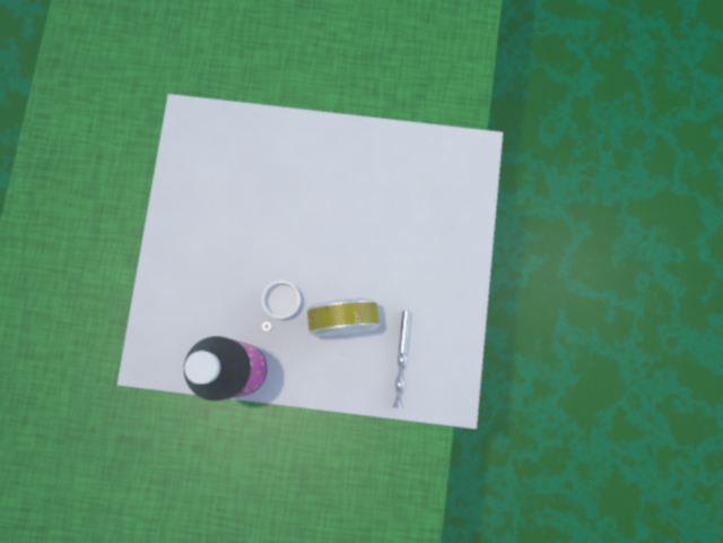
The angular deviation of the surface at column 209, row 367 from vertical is 88°.
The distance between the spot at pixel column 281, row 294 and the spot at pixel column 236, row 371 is 187 millimetres.
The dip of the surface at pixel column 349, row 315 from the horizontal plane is 11°.
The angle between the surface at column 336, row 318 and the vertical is 80°.
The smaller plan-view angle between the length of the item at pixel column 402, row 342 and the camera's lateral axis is 84°.
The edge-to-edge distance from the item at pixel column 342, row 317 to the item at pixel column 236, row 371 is 65 millimetres.
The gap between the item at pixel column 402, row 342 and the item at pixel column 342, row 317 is 35 millimetres.
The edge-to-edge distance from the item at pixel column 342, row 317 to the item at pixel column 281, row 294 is 17 millimetres.
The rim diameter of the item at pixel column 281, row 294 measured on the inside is 42 millimetres.
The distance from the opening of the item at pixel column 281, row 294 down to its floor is 20 millimetres.
